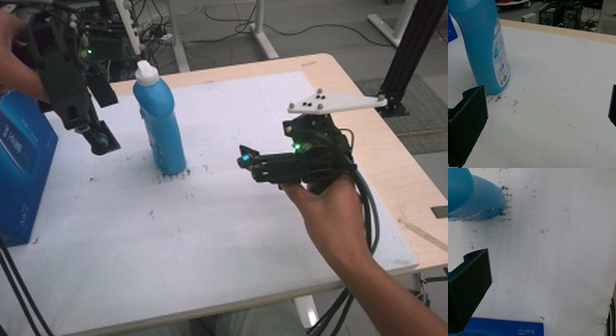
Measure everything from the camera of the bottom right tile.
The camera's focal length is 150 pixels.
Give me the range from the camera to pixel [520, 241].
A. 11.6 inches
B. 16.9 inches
A
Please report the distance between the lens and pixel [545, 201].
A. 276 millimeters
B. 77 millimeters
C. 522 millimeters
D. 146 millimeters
A
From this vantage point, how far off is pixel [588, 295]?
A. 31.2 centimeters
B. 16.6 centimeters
A
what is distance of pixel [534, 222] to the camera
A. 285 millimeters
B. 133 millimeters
A
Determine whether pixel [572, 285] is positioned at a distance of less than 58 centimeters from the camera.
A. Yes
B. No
A
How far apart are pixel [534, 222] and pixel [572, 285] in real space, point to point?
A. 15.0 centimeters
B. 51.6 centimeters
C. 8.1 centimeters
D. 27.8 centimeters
A
